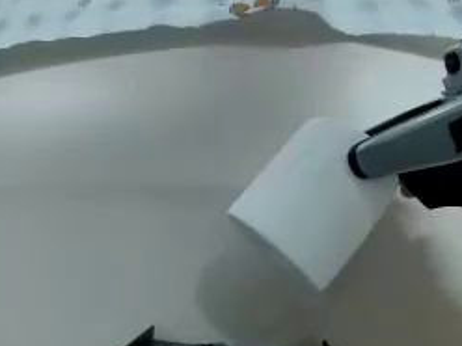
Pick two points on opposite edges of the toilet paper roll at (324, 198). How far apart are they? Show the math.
True size: about 8.5 cm
Endpoints: (275, 156), (369, 236)
Apparent size = sqrt((369 - 275)^2 + (236 - 156)^2) = 123 px
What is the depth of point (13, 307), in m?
0.321
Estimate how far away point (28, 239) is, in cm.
33.4
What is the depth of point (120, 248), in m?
0.310
